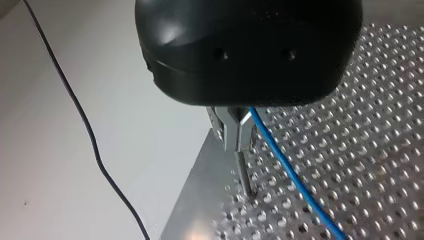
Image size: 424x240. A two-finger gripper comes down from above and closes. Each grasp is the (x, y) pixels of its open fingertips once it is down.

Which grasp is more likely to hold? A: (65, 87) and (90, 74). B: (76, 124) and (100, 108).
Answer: B

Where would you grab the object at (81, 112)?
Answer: [[74, 116], [97, 105]]

